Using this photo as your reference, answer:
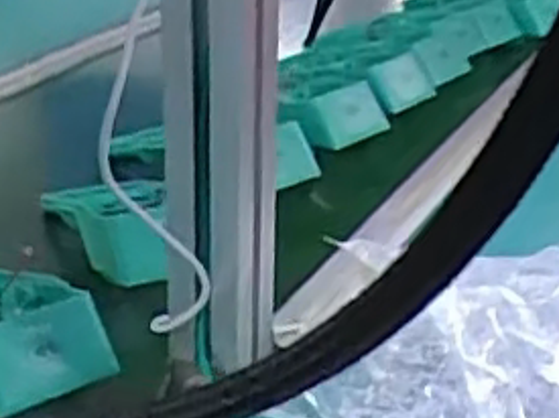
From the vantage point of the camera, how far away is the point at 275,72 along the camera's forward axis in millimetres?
1094

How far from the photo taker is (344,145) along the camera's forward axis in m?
0.95

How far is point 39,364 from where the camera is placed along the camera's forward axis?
593 mm

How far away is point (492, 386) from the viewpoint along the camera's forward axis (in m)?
0.56

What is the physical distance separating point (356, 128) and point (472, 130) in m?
0.14

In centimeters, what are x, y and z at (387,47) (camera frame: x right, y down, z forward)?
(10.6, -15.8, 113.8)

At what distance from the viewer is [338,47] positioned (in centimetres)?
112.5

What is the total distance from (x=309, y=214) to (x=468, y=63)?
1.140ft

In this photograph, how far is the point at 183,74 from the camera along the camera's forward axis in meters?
0.56

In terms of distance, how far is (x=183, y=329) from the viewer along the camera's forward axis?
58.7 cm

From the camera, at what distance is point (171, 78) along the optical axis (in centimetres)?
57.4

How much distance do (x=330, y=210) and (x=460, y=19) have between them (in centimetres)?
40.0

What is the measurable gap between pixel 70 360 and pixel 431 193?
37.6 centimetres

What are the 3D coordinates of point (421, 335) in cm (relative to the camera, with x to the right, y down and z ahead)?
(7.6, 6.8, 61.2)

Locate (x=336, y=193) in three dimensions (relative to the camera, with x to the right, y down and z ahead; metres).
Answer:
(0.046, -0.012, 0.917)

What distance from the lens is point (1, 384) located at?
58.9 centimetres
